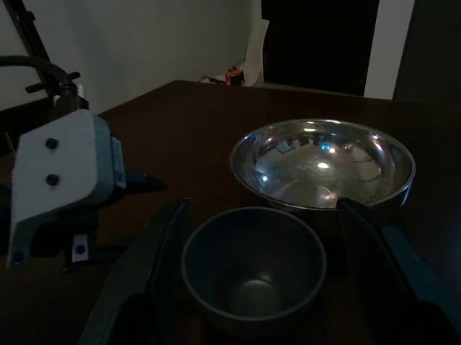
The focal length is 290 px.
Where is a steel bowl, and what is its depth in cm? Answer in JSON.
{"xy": [301, 164], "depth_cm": 32.5}
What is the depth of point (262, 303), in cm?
22.1
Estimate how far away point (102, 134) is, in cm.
14.3
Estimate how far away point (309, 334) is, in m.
0.201
